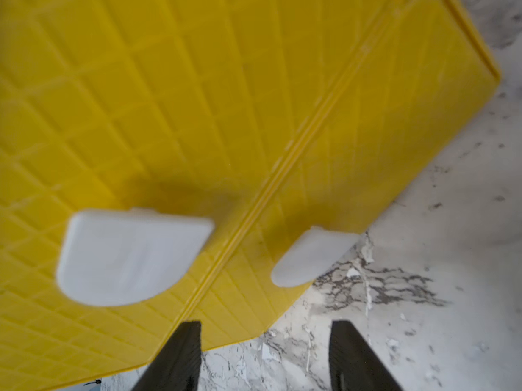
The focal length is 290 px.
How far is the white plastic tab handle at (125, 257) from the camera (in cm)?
7.7
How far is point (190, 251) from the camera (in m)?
0.084
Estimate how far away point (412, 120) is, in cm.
9.9
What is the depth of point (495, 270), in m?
0.106
